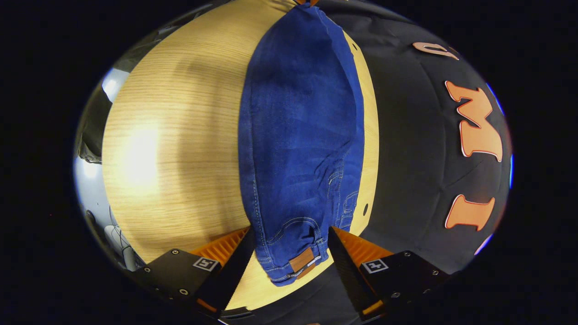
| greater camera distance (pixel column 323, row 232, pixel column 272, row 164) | pixel column 323, row 232 |
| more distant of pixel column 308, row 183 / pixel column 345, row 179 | pixel column 345, row 179 |
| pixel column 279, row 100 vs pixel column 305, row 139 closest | pixel column 279, row 100 |
